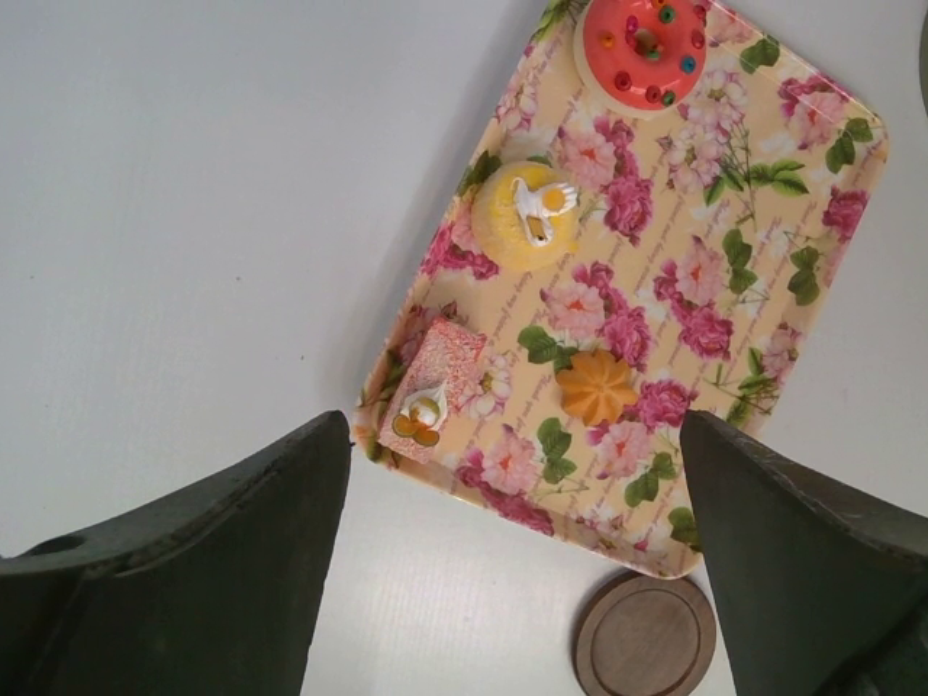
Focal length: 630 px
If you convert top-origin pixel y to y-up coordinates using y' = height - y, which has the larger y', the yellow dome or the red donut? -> the red donut
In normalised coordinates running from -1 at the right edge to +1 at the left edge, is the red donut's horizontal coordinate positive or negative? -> negative
